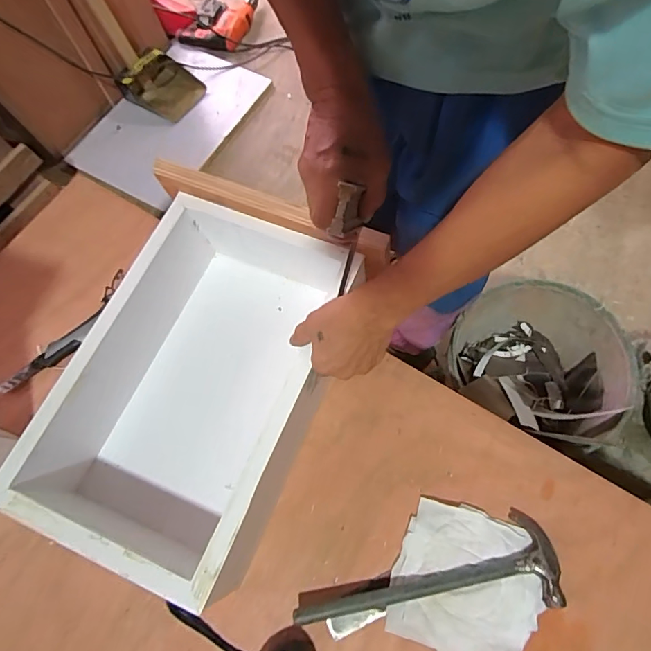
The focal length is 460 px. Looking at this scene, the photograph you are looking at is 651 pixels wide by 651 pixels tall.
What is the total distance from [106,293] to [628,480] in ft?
2.907

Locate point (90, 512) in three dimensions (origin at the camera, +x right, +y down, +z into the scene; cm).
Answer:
(-29.2, 23.4, 61.2)

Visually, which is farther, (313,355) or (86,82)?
(86,82)

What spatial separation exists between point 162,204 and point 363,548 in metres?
1.133

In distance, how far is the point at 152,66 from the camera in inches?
57.68

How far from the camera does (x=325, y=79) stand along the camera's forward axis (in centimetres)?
39.3

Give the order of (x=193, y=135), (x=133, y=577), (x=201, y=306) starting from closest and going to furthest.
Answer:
(x=133, y=577) → (x=201, y=306) → (x=193, y=135)

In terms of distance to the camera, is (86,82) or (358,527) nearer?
(358,527)

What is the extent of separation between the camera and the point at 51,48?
52.49 inches

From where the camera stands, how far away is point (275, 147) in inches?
54.63

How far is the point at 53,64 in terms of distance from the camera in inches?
52.82

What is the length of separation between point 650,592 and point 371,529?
12.94 inches

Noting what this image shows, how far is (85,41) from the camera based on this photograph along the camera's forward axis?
4.263 ft

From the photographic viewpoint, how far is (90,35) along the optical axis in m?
1.301

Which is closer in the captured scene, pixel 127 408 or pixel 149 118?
pixel 127 408

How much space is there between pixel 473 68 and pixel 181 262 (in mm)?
457

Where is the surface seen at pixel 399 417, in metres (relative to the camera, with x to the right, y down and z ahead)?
(0.103, 0.124, 0.626)

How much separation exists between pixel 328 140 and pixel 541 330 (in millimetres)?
723

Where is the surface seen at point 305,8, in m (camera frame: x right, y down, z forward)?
(-0.015, -0.249, 0.363)

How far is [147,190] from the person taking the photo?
1.372 meters

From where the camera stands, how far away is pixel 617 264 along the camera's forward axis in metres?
1.127

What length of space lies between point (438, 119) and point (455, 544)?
47.7 centimetres

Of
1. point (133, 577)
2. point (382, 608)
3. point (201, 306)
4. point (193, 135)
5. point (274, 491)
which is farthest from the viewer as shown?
point (193, 135)
